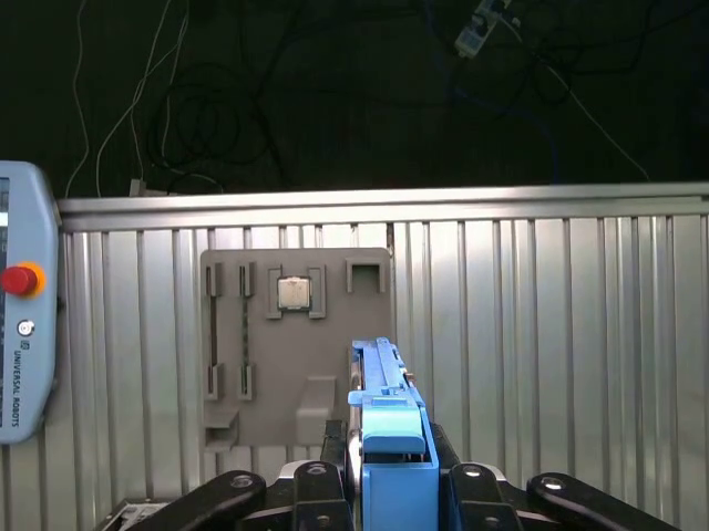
> How much is the distance from the small square chip at (x=294, y=294) to pixel (x=599, y=284)?
It's about 343 millimetres.
> How far is the grey fixture plate at (x=298, y=365) from the ribbed metal desk at (x=555, y=331)?
roughly 290 millimetres
> Quick one: depth of the red button at (x=17, y=278)?
Its depth is about 427 millimetres.
> I'd like the distance from the camera to the small square chip at (x=294, y=294).
Maybe 466 millimetres.
> Say the depth of the ribbed metal desk at (x=555, y=331).
About 491 millimetres.
> Depth to pixel (x=589, y=89), please.
Depth: 1335 millimetres.
